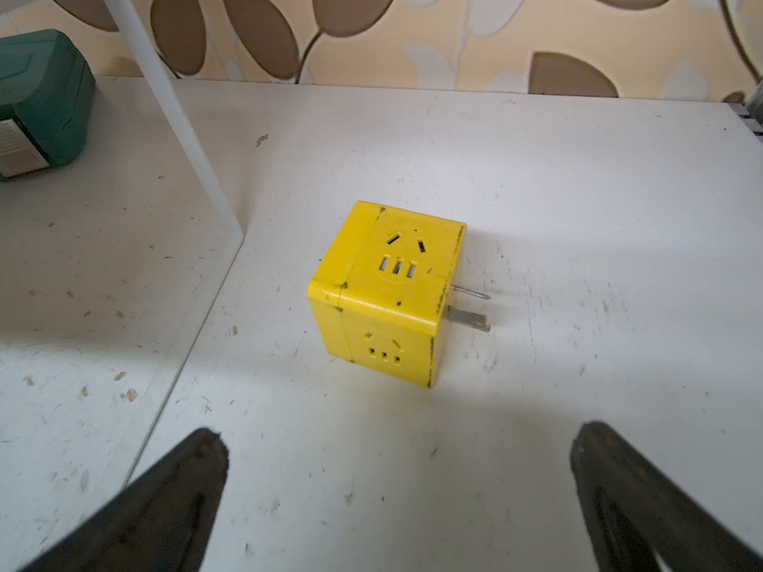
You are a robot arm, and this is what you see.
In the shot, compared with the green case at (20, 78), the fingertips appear lower.
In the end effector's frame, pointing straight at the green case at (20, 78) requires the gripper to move up.
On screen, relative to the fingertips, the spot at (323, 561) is lower.
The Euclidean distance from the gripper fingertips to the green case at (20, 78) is 42.5 cm.
